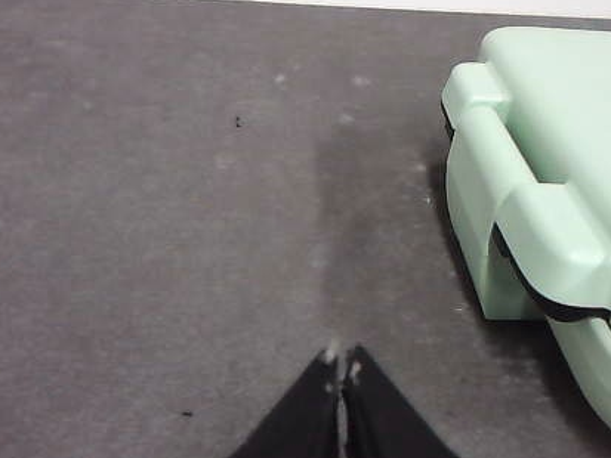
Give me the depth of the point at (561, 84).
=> 12.2 in
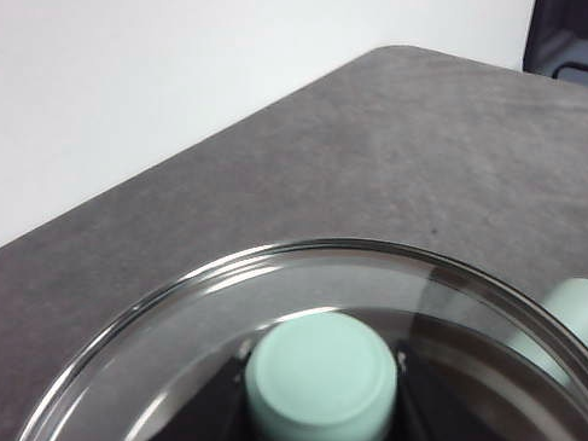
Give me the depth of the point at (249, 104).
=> 26.1 in
